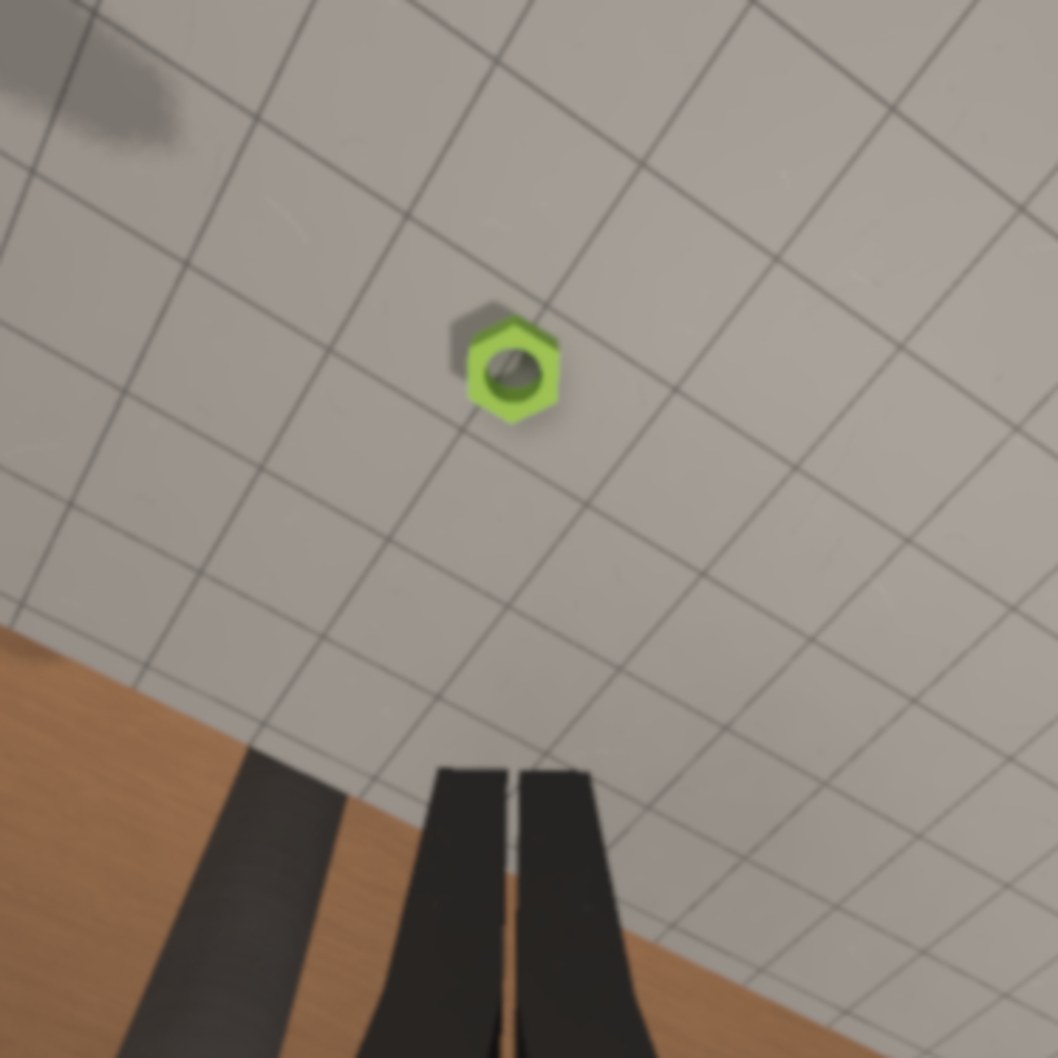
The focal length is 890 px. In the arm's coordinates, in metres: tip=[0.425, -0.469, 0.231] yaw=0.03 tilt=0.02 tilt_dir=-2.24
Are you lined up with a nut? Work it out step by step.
Nut: pixel (502, 394)
Spot straight below the gripper: (531, 346)
Gap right in the image: about -0.009 m
Gap up in the image: about -0.017 m
Image right, in the arm's axes = (cos(yaw), sin(yaw)) = (cos(0.03), sin(0.03)) = (1.000, 0.030)
Image up, in the arm's axes = (-sin(yaw), cos(yaw)) = (-0.030, 1.000)
Move = gap right * image right + gap up * image up = -0.009 * (1.000, 0.030) + (-0.017) * (-0.030, 1.000) = (-0.008, -0.017) m
New position = tip + move = (0.425, -0.469) + (-0.008, -0.017) = (0.417, -0.486) m
Distance to move = sqrt((-0.008)^2 + (-0.017)^2) = 0.019 m
Lined up (within 0.02 m)? 0.019 < 0.02, so yes
